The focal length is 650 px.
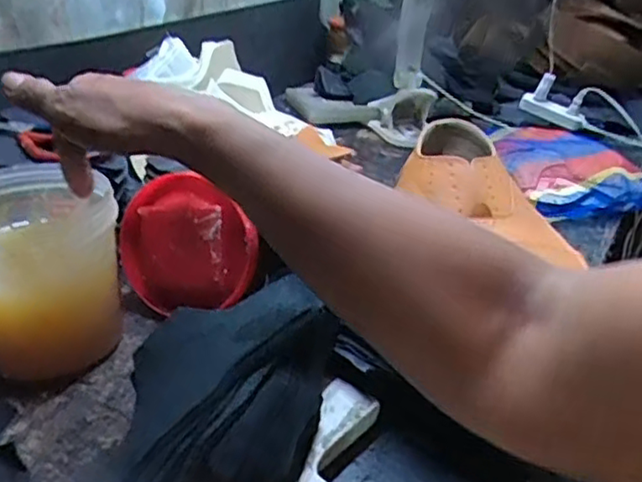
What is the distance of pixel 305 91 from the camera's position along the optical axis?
3.655ft

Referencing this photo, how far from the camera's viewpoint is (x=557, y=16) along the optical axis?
3.339 feet

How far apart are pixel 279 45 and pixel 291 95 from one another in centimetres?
9.3

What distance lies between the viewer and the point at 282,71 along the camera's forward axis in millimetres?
1111

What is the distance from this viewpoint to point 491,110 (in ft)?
3.74

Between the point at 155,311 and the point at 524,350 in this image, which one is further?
the point at 155,311

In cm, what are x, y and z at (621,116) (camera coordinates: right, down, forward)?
(48.3, -20.0, 103.2)

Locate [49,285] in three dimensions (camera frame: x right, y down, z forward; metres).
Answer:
(-0.187, 0.030, 0.448)

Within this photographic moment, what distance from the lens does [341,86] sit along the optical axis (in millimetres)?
1100

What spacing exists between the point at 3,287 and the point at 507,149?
641mm

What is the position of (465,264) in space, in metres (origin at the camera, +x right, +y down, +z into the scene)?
(0.069, 0.011, 0.309)

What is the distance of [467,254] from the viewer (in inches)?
12.28

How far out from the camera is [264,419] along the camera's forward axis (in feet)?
1.27

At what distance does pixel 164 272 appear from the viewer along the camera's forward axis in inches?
21.47

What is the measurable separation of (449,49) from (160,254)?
2.264ft

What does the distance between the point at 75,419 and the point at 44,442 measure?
0.03 meters

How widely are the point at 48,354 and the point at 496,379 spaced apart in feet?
1.09

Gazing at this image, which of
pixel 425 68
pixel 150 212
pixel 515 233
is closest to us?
pixel 150 212

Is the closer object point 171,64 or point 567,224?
point 567,224

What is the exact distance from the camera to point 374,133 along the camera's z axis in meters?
1.01

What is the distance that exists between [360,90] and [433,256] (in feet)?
2.65

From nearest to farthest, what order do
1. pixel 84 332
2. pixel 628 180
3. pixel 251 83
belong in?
pixel 84 332, pixel 628 180, pixel 251 83

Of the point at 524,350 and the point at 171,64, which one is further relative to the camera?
the point at 171,64
